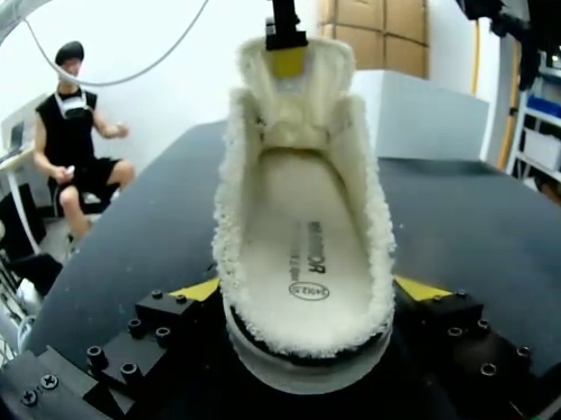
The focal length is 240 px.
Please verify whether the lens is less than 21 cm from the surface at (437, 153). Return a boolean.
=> False
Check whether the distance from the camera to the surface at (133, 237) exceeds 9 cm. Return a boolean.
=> True
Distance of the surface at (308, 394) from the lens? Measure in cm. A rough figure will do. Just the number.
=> 7
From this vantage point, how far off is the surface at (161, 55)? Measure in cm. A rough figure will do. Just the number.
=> 120
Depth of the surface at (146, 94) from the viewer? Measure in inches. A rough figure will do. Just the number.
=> 52
